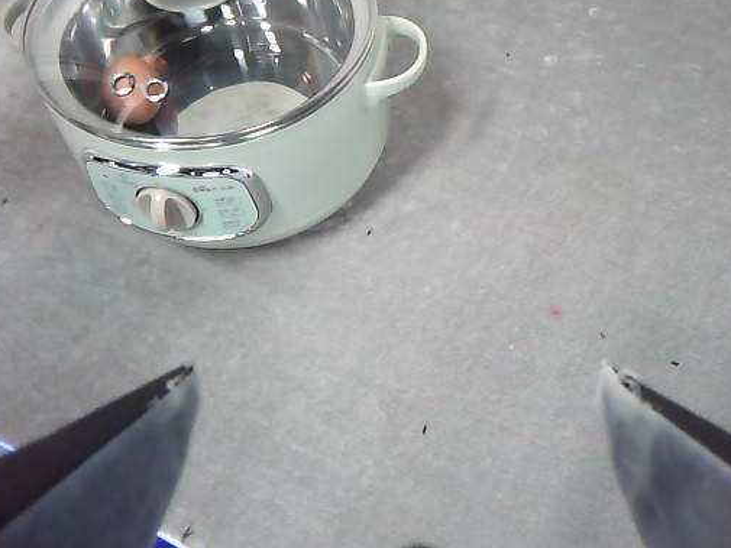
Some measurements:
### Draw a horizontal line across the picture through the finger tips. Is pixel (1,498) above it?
no

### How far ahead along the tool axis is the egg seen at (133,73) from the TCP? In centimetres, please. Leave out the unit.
39.7

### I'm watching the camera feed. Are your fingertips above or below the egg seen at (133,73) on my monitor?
below

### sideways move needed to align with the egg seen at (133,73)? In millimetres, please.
208 to the left

